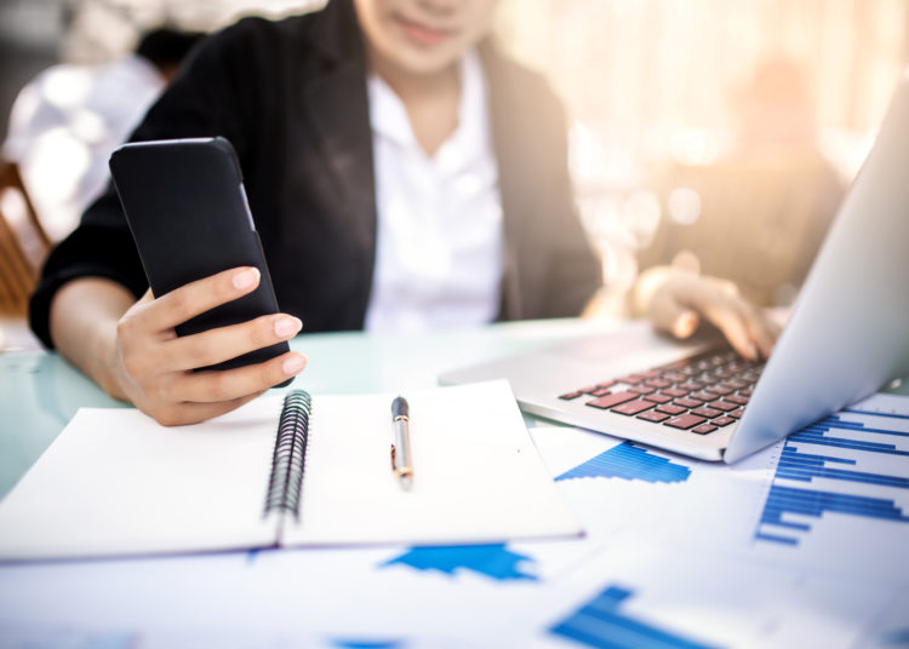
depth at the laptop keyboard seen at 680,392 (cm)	67
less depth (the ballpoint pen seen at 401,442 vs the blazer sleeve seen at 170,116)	ballpoint pen
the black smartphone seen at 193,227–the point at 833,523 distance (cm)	41
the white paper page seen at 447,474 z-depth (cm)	54
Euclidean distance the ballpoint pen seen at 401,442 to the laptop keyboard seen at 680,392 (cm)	23
